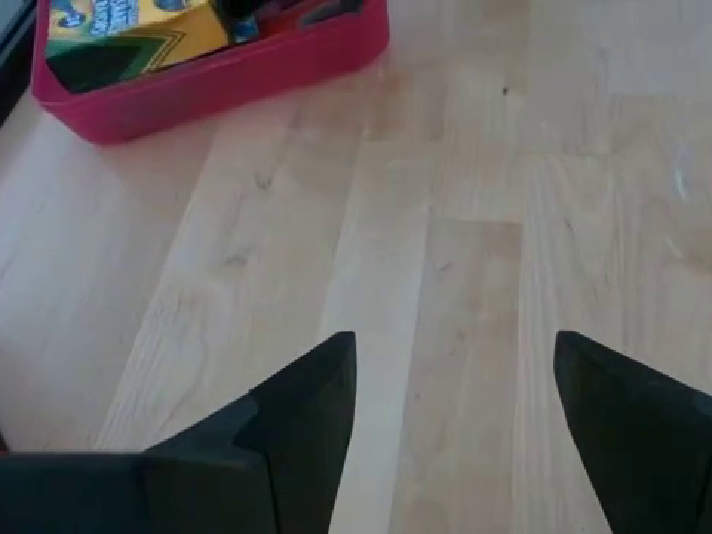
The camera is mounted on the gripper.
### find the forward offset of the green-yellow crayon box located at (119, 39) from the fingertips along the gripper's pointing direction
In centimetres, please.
21.2 centimeters

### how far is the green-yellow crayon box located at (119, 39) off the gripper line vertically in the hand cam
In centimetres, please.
8.8 centimeters up

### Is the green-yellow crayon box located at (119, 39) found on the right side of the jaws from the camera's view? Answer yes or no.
No

